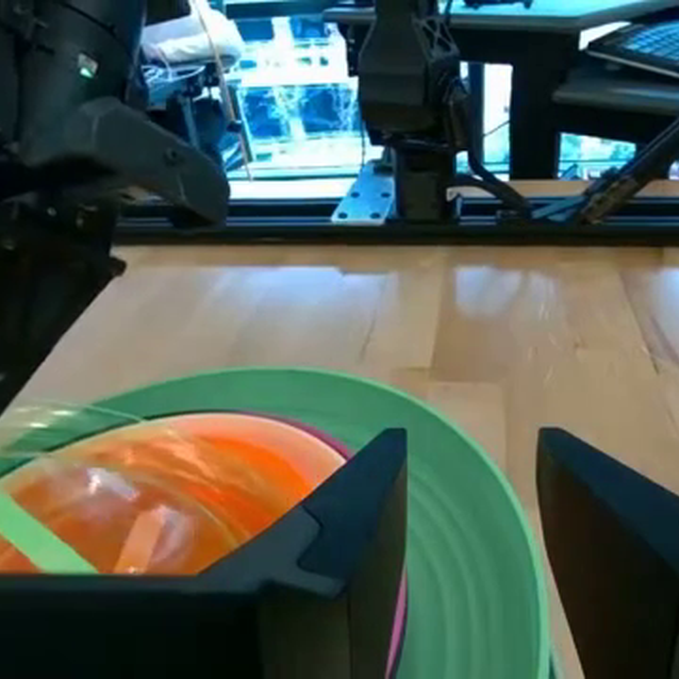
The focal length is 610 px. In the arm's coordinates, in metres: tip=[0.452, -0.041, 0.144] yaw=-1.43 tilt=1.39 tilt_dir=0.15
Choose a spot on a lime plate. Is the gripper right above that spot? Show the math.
Lime plate: at (476, 585)
Going straight down, the gripper lands: below the image
Gap right in the image ≈ 0.009 m
Gap up in the image ≈ 0.066 m
Image right, in the arm's axes = (cos(yaw), sin(yaw)) = (cos(-1.43), sin(-1.43)) = (0.140, -0.990)
Image up, in the arm's axes = (-sin(yaw), cos(yaw)) = (0.990, 0.140)
Move = gap right × image right + gap up × image up = 0.009 × (0.140, -0.990) + 0.066 × (0.990, 0.140) = (0.067, 0.000) m
New position = tip + move = (0.452, -0.041) + (0.067, 0.000) = (0.519, -0.041) m
Distance to move = √(0.067² + 0.000²) = 0.067 m
Lined up (within 0.02 m)? 0.067 ≥ 0.02, so no
